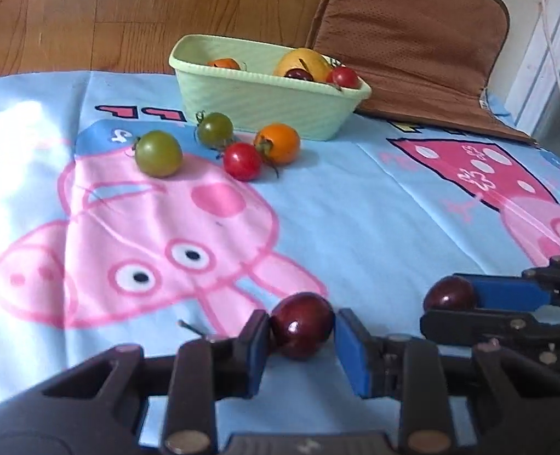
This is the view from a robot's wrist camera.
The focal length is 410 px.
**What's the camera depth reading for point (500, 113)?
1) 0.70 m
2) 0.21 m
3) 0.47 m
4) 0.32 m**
1) 0.70 m

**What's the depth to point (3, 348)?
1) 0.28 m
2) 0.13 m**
2) 0.13 m

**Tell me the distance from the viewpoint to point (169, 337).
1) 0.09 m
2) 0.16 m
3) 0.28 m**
2) 0.16 m

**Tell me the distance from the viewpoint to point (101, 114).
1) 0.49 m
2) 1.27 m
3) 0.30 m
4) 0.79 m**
3) 0.30 m

